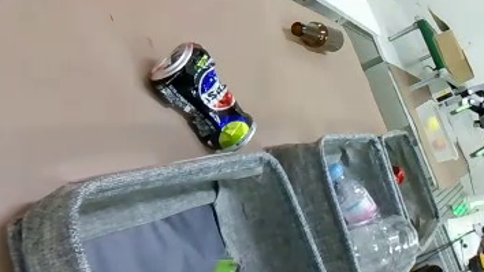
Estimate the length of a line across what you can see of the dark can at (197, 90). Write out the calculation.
Actual size: about 12.8 cm
Edge pixels: (167, 59), (247, 141)
Size in the image = sqrt((247 - 167)^2 + (141 - 59)^2) = 115 px
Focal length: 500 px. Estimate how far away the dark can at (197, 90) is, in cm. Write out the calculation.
Depth = focal length * actual size / size in the image = 500 * 12.8 / 115 = 55.7 cm
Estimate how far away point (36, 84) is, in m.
0.378
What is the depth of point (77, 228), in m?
0.263
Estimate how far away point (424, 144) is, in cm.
229.2
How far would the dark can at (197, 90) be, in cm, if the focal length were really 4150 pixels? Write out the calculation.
Depth = focal length * actual size / size in the image = 4150 * 12.8 / 115 = 461.9 cm
